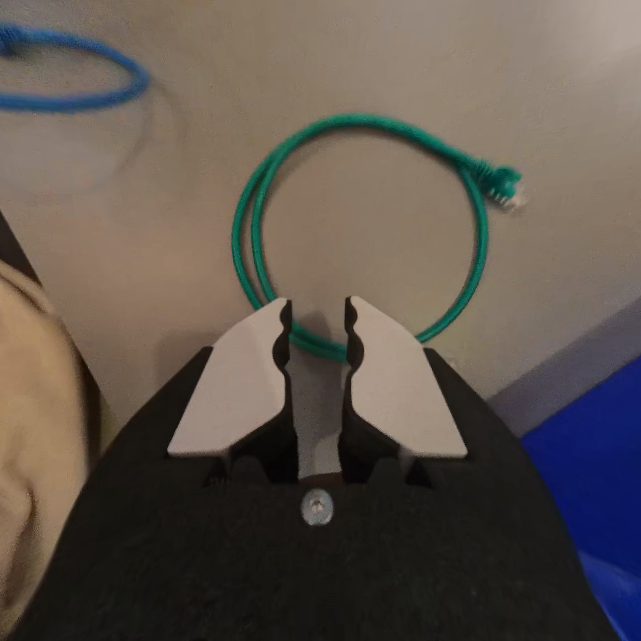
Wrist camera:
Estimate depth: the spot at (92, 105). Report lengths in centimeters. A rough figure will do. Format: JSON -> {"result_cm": 20}
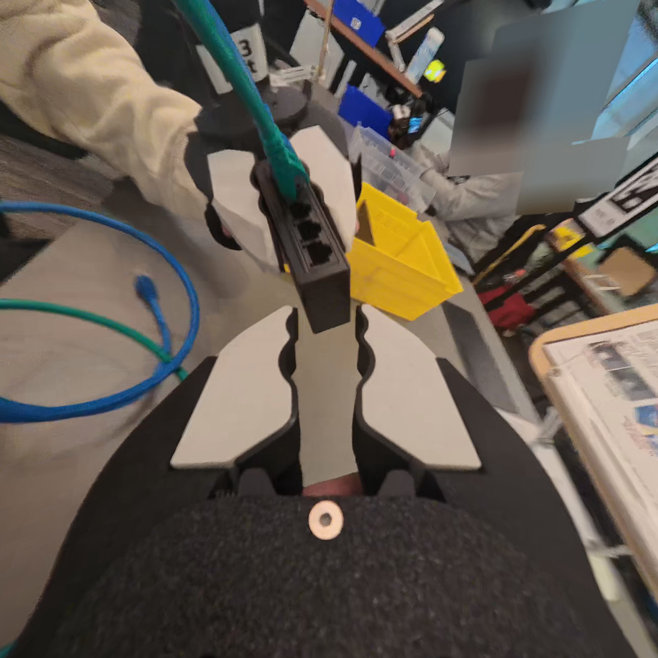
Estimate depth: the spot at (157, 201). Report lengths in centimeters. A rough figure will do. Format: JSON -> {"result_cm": 30}
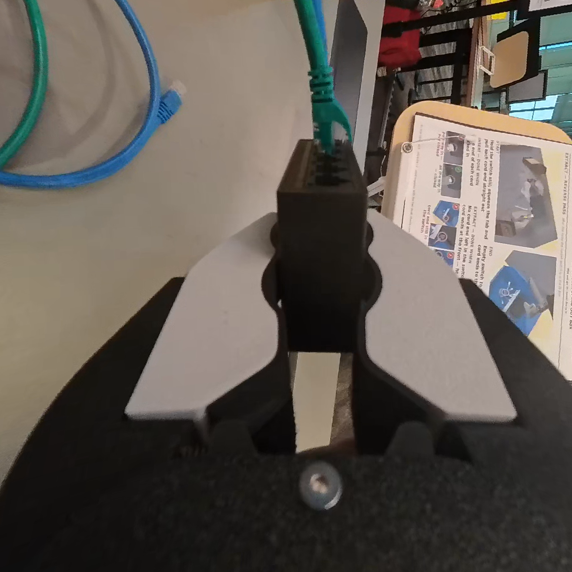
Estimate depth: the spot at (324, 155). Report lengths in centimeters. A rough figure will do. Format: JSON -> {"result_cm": 11}
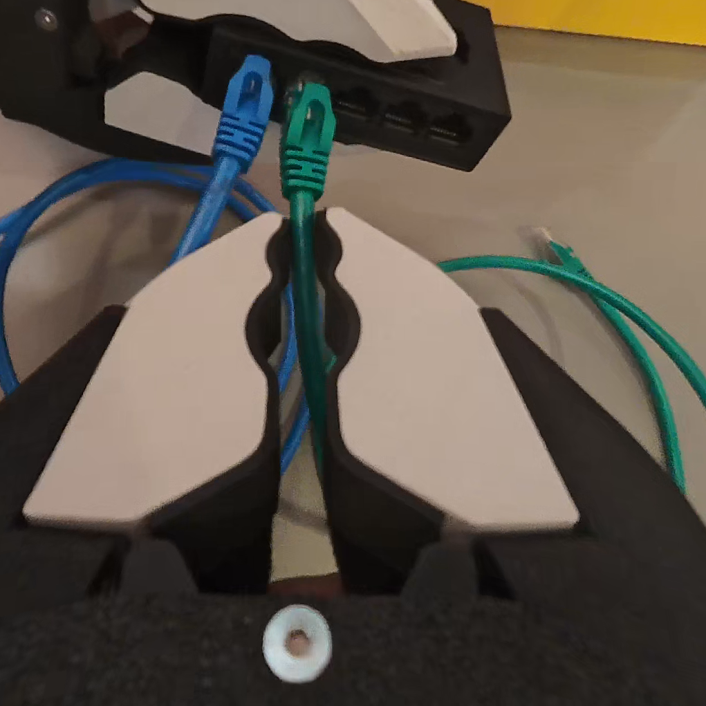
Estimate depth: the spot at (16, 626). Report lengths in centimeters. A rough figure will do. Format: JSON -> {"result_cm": 6}
